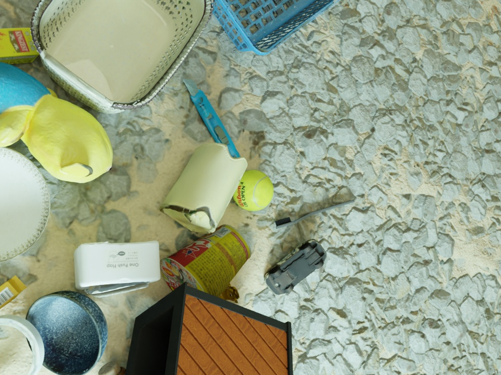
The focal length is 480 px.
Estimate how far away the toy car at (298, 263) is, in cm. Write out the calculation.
Endpoints: (269, 288), (322, 247)
Real size ≈ 11.1 cm
Size in pixels = √((322 - 269)² + (288 - 247)²) = 67 px
Distance = focal length · real size / size in pixels = 480 · 11.1 / 67 = 79.5 cm
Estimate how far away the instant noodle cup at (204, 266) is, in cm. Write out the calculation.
Endpoints: (161, 260), (248, 259)
Real size ≈ 12.8 cm
Size in pixels = √((248 - 161)² + (260 - 259)²) = 87 px
Distance = focal length · real size / size in pixels = 480 · 12.8 / 87 = 70.6 cm
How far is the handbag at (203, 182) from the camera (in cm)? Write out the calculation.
Endpoints: (227, 147), (179, 223)
Real size ≈ 13.3 cm
Size in pixels = √((227 - 179)² + (223 - 147)²) = 90 px
Distance = focal length · real size / size in pixels = 480 · 13.3 / 90 = 70.9 cm
